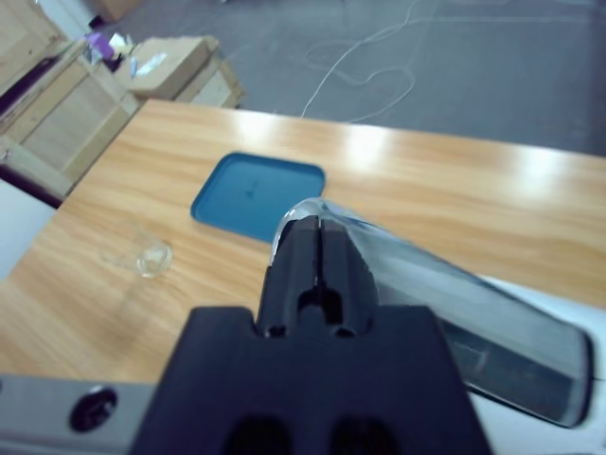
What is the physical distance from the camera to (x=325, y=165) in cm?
51.1

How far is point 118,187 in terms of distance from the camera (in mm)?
620

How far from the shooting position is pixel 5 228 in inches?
27.49

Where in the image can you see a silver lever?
[454, 303]

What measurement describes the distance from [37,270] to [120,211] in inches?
8.13

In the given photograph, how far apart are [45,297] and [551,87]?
2112 millimetres

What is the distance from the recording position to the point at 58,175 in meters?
0.83

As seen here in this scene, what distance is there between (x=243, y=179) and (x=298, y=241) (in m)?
0.47

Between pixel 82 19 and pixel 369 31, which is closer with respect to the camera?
pixel 369 31

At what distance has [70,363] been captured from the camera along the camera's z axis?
0.45 m

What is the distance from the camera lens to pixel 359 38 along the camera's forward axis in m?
1.95

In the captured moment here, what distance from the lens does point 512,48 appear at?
5.129 ft

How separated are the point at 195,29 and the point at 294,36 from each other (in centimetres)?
117.2

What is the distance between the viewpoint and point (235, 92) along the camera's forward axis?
135.6 cm

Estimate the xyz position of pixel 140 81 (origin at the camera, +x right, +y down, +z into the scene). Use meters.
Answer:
(-0.680, -0.634, 1.113)

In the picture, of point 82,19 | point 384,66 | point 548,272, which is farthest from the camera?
point 82,19

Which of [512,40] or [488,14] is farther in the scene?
[488,14]

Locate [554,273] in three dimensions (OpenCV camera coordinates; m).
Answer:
(0.304, 0.041, 0.346)
